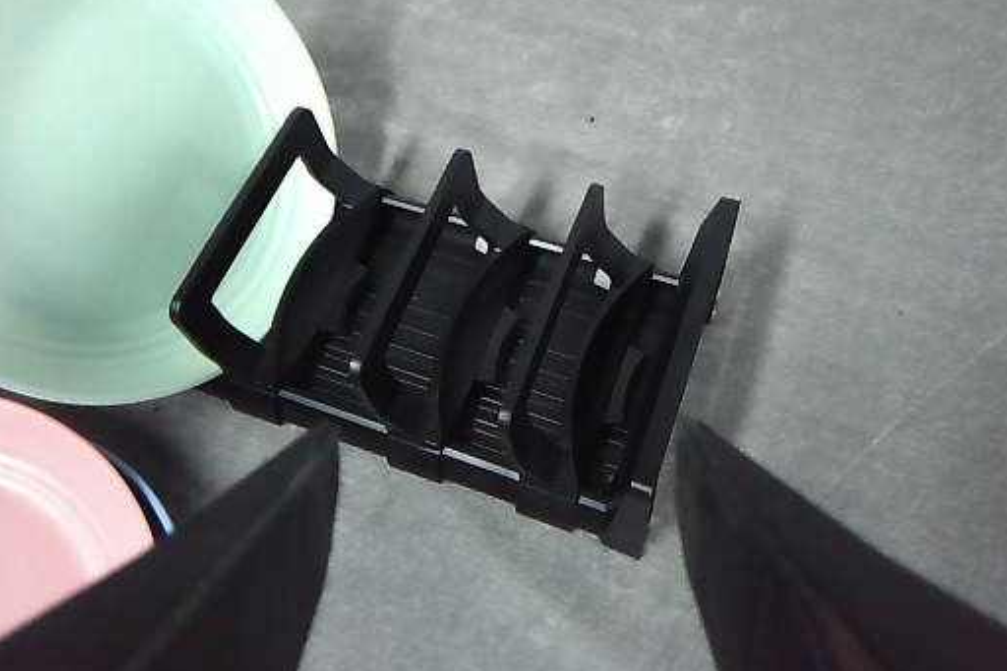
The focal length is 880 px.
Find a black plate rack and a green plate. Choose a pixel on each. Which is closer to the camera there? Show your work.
Black plate rack: pixel (539, 343), depth ≈ 30.8 cm
Green plate: pixel (81, 73), depth ≈ 36.0 cm
Comparison: 30.8 < 36.0
Answer: black plate rack
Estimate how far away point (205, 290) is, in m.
0.338
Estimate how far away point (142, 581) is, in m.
0.081
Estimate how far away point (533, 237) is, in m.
0.396
